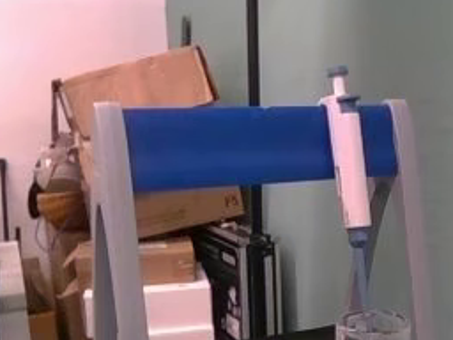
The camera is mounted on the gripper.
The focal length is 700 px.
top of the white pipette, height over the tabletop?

The top of the white pipette is 0.298 meters above the tabletop.

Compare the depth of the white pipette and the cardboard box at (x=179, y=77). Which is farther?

Checking the white pipette against the cardboard box at (x=179, y=77), the farther from the camera turns out to be the cardboard box.

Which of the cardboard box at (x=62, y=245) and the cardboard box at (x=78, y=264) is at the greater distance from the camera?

Of the cardboard box at (x=62, y=245) and the cardboard box at (x=78, y=264), the more distant from the viewpoint is the cardboard box at (x=62, y=245).

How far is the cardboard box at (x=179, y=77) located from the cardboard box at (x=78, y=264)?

A string stretched from the cardboard box at (x=179, y=77) to the cardboard box at (x=78, y=264) would measure 0.533 meters.

